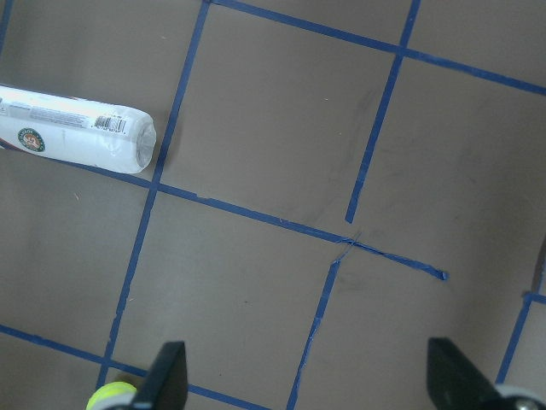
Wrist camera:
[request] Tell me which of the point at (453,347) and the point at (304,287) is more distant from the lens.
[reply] the point at (304,287)
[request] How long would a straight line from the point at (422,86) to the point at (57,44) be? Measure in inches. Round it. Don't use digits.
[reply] eighteen inches
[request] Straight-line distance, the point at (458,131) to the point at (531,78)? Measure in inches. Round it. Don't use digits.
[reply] four inches
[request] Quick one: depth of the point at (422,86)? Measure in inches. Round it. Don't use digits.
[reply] nineteen inches
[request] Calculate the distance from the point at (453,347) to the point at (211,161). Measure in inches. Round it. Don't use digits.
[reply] sixteen inches
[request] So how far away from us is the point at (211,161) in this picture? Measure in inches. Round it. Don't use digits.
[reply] nineteen inches
